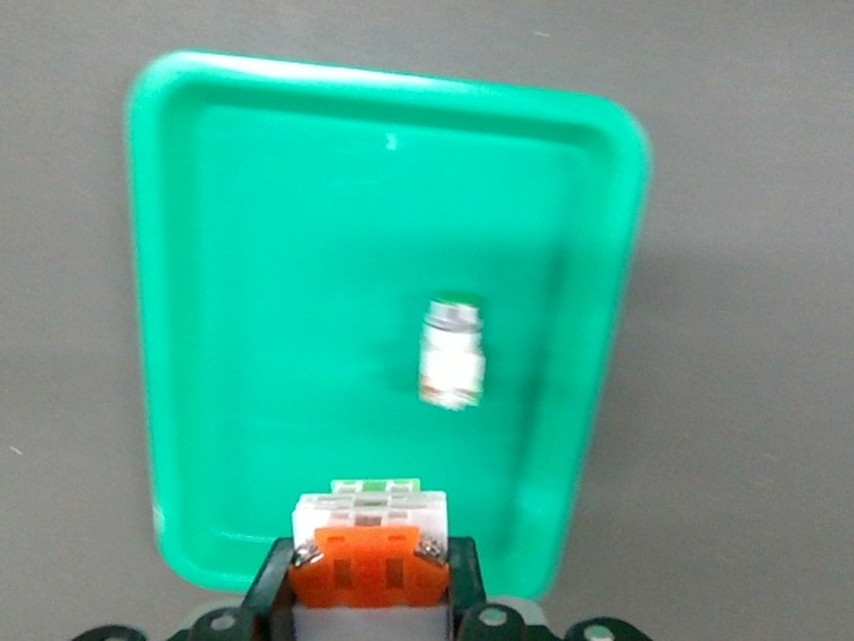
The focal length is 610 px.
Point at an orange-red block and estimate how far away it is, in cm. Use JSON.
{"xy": [373, 555], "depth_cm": 13.5}
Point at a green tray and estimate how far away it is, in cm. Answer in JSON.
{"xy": [301, 221], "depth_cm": 34.5}
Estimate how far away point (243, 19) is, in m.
0.31
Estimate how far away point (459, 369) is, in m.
0.34
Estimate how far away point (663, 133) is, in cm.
32.7
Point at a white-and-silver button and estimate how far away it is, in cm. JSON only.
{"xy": [455, 351], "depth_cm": 34.0}
